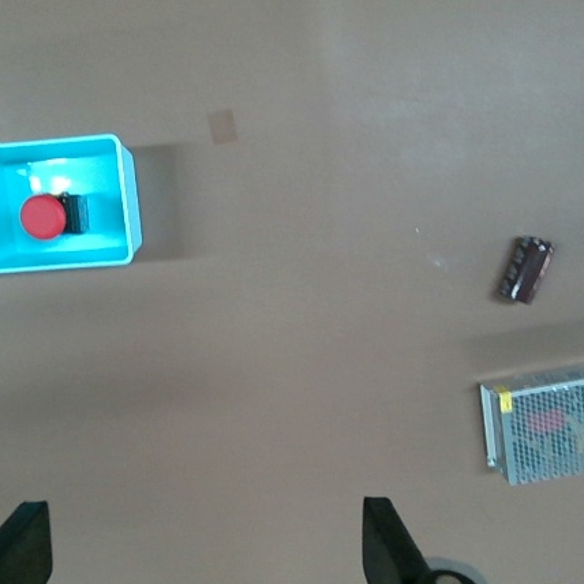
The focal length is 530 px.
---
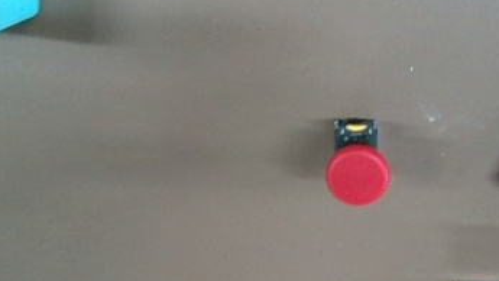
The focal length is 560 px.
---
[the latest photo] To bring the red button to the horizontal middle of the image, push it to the left.
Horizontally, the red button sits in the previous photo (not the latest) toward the left.
